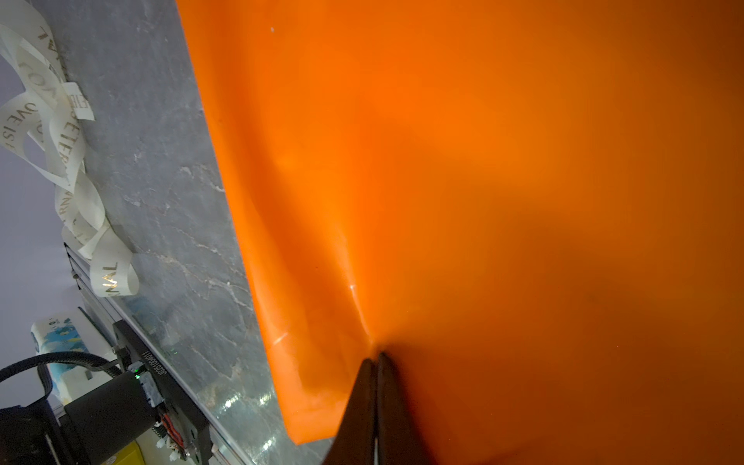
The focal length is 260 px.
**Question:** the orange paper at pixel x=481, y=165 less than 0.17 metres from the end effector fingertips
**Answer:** yes

